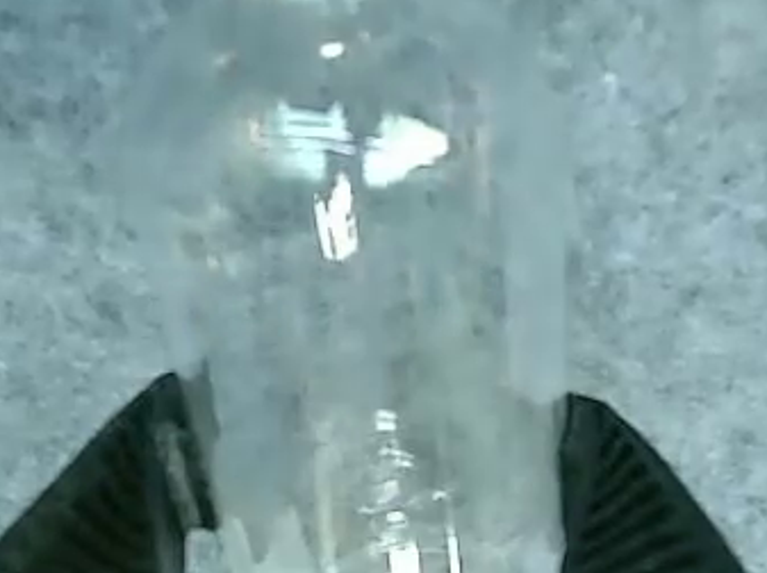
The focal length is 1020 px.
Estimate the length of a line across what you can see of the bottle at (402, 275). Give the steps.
Actual span: about 5.5 cm
Opposite edges: (172, 340), (562, 230)
Span in the image = sqrt((562 - 172)^2 + (340 - 230)^2) = 405 px
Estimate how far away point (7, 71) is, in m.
0.13
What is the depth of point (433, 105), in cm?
11.7
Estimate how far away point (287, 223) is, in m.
0.12
